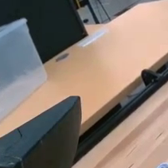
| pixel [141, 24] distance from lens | 49.4 in |
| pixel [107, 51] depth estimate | 44.5 in |
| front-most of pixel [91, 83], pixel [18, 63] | pixel [91, 83] |
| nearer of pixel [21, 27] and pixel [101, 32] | pixel [21, 27] |
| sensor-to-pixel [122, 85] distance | 30.8 in |
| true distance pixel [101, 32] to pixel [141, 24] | 11.1 in |
